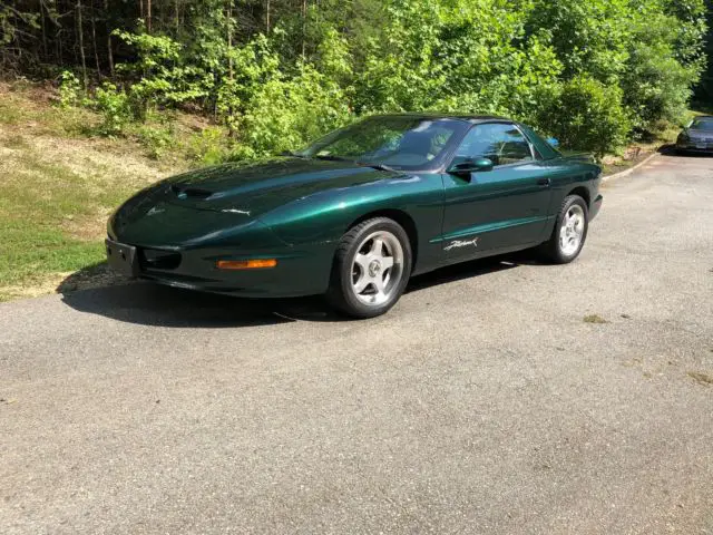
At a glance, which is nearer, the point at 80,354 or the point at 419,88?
the point at 80,354

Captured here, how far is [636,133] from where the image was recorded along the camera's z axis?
80.7 feet

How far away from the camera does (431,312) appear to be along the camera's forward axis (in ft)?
16.6

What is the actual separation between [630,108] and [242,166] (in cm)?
1767

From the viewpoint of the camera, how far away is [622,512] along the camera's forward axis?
2.69 m

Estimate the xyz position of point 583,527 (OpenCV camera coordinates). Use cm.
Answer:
(84, 97, 258)

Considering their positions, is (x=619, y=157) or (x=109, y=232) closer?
(x=109, y=232)

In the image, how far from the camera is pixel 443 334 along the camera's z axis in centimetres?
458

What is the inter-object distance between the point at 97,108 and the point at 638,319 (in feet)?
34.4

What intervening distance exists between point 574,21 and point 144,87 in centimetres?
1121

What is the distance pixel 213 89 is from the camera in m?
14.4

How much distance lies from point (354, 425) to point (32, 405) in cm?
152

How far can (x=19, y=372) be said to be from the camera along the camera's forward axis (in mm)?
3658

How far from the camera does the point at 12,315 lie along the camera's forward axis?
15.0 ft

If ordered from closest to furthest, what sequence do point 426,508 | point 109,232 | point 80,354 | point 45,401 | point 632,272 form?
point 426,508 → point 45,401 → point 80,354 → point 109,232 → point 632,272

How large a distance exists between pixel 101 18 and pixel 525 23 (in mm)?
10240

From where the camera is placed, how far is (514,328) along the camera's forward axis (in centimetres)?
480

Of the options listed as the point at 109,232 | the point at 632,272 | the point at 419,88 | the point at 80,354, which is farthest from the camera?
the point at 419,88

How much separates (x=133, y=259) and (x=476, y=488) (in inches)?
106

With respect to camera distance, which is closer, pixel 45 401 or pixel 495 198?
pixel 45 401

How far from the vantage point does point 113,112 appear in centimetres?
1142

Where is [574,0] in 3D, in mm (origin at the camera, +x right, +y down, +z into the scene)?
(5468, -6699, 17438)

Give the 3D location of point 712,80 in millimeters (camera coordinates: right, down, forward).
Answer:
(23494, -12317, 45844)
